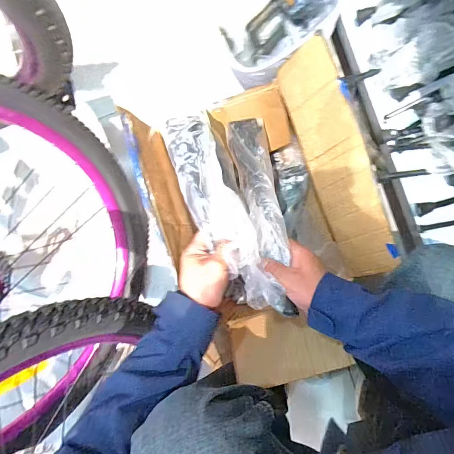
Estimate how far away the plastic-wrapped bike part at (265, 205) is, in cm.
54.2
